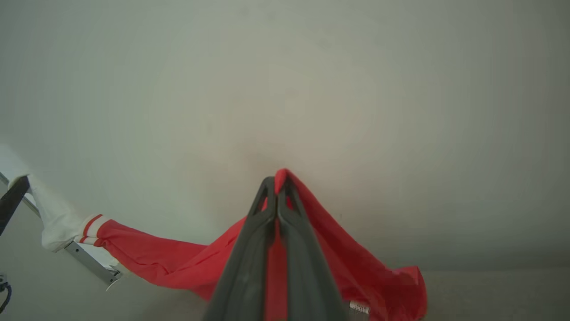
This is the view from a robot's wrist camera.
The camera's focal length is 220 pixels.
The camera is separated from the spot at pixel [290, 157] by 376 millimetres.
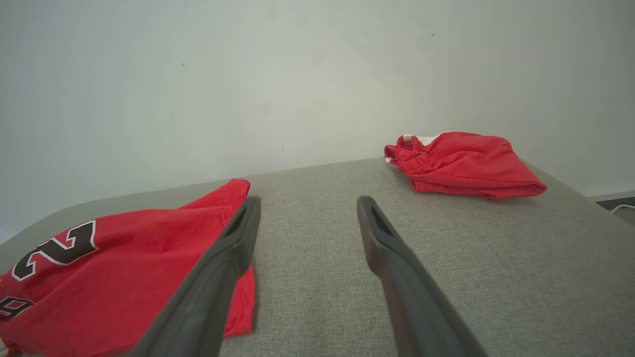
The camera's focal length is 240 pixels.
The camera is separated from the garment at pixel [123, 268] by 224 millimetres.
